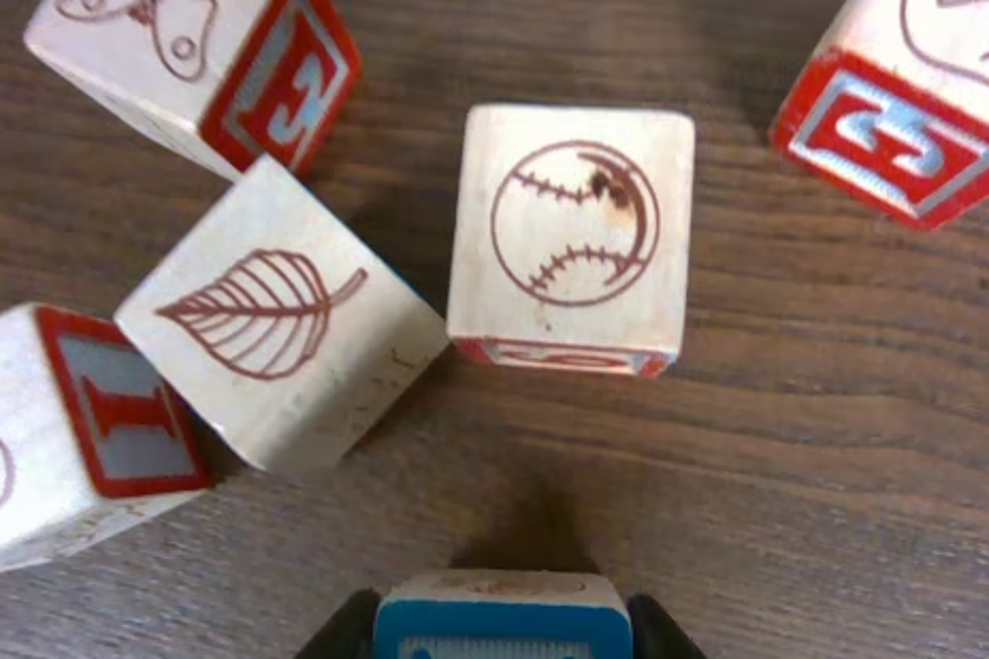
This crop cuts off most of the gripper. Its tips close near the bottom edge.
- Give me the range from the camera to the red-faced cube at (x=947, y=79). [inches] Answer in a sentence.
- The camera is separated from the red-faced cube at (x=947, y=79) by 3.3 in.
- how much do i slide the jaws over and up or down so they're lined up on the red-faced cube at (x=947, y=79)
[inches] Answer in a sentence.
- To face the red-faced cube at (x=947, y=79) head-on, the hand should translate 2.1 in right and 2.7 in up.
